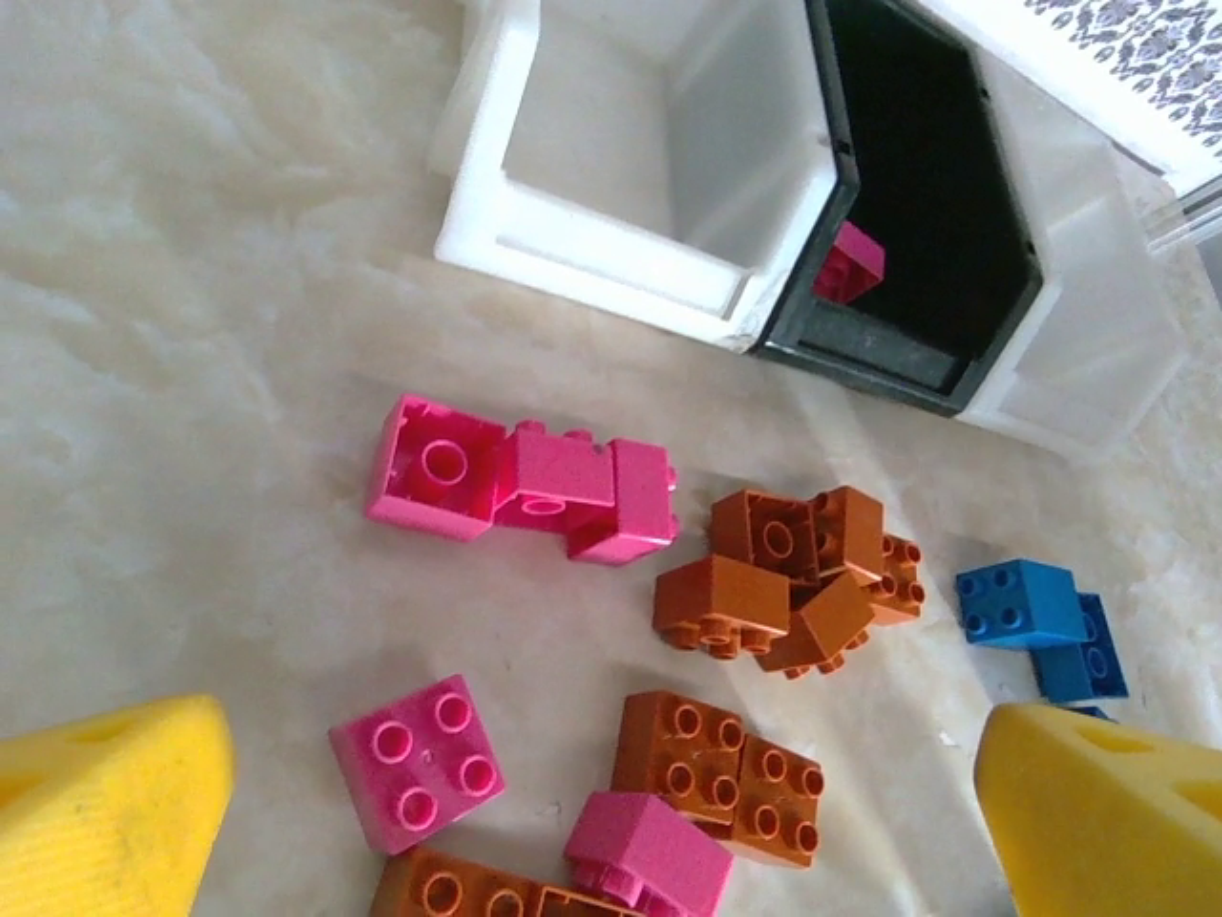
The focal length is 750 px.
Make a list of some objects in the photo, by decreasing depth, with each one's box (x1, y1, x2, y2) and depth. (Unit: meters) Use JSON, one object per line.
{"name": "white plastic bin", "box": [959, 53, 1186, 460], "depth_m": 0.402}
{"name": "black plastic bin", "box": [756, 0, 1043, 415], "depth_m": 0.355}
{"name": "translucent plastic bin", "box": [430, 0, 855, 350], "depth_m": 0.335}
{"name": "blue toy brick", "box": [1031, 594, 1128, 703], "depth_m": 0.331}
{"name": "pink toy brick", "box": [813, 222, 886, 304], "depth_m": 0.329}
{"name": "blue toy brick", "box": [955, 560, 1086, 650], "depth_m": 0.312}
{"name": "brown toy brick", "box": [867, 535, 926, 627], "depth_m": 0.286}
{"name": "brown toy brick", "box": [811, 487, 884, 586], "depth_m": 0.269}
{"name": "brown toy brick", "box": [708, 489, 819, 581], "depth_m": 0.267}
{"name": "brown toy brick", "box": [758, 573, 873, 678], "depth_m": 0.249}
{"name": "brown toy brick", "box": [653, 556, 789, 659], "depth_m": 0.228}
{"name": "pink toy brick", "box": [567, 439, 680, 565], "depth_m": 0.223}
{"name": "brown toy brick", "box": [701, 736, 823, 867], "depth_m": 0.220}
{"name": "brown toy brick", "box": [611, 692, 745, 823], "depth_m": 0.217}
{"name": "pink toy brick", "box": [495, 420, 615, 533], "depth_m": 0.211}
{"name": "pink toy brick", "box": [367, 395, 506, 541], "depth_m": 0.208}
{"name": "pink toy brick", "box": [565, 793, 733, 917], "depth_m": 0.187}
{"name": "pink toy brick", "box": [328, 674, 504, 856], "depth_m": 0.179}

